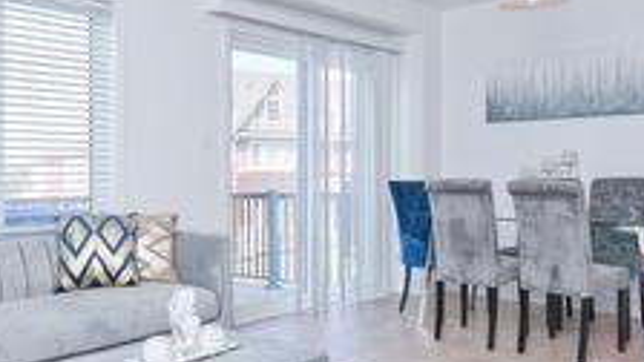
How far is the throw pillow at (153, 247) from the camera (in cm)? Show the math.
Edges: (157, 212), (157, 281)
Actual size ≈ 37.8 cm
Apparent size = 281 - 212 = 69 px
Focal length ≈ 670 px
Depth = focal length · actual size / apparent size = 670 · 37.8 / 69 = 367.0 cm
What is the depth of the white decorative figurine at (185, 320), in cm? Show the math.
Edges: (178, 288), (190, 353)
Actual size ≈ 22.3 cm
Apparent size = √((190 - 178)² + (353 - 288)²) = 66 px
Depth = focal length · actual size / apparent size = 670 · 22.3 / 66 = 226.4 cm
